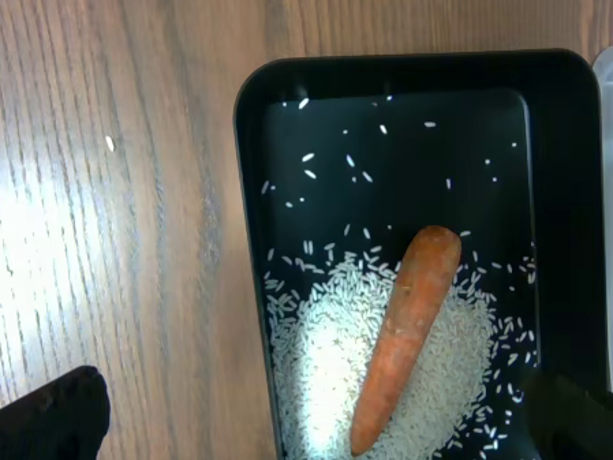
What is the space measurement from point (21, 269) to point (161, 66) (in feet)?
0.378

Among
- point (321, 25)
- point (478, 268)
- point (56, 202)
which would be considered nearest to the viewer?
point (56, 202)

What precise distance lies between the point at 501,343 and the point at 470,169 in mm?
108

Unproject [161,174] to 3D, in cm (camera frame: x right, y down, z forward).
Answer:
(-7.0, -2.7, 21.6)

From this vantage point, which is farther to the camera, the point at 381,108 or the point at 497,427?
the point at 497,427

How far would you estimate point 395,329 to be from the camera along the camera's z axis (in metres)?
0.228

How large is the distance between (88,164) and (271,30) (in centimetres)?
11.0

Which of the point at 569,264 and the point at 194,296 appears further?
the point at 569,264

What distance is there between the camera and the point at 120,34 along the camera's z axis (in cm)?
20.6

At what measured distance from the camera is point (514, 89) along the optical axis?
0.252 metres

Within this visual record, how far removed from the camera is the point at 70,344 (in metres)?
0.212

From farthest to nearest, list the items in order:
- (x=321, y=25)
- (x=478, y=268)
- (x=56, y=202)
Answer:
(x=478, y=268) → (x=321, y=25) → (x=56, y=202)

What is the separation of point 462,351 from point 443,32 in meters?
0.184

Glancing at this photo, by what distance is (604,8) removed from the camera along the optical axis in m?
0.272

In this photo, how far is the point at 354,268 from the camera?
0.239 metres

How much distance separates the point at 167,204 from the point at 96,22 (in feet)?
0.290

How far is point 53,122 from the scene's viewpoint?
0.664 feet

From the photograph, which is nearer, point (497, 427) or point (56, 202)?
point (56, 202)

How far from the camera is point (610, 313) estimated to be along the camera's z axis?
0.288m

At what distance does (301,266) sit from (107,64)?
0.440ft

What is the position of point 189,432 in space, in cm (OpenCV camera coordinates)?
(-6.1, 10.5, 22.9)

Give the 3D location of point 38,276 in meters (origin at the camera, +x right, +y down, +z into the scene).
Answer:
(-0.125, 0.022, 0.206)

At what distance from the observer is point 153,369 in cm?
22.2
